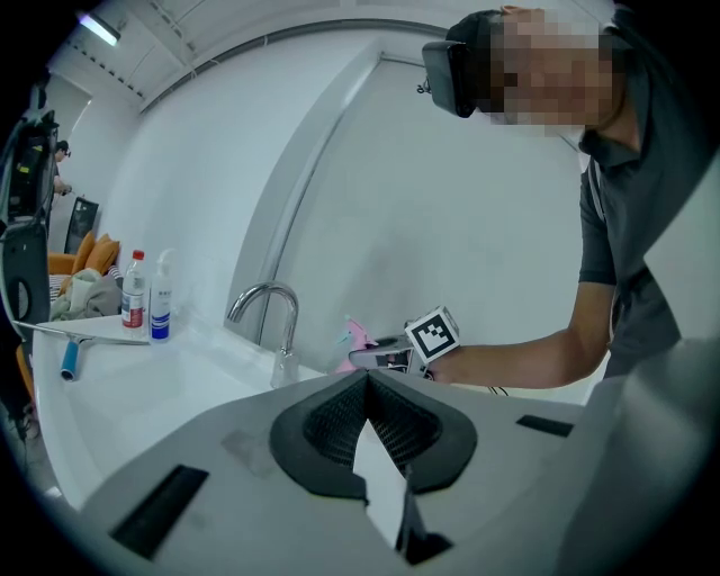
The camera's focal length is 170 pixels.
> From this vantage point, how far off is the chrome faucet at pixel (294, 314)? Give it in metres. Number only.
0.347
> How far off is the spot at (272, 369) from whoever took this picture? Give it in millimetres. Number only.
396
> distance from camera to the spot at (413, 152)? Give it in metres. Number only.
0.577
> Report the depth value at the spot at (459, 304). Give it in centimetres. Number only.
57.1
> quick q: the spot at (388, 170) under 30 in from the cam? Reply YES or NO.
YES.
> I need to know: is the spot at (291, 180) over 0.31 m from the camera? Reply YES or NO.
YES.
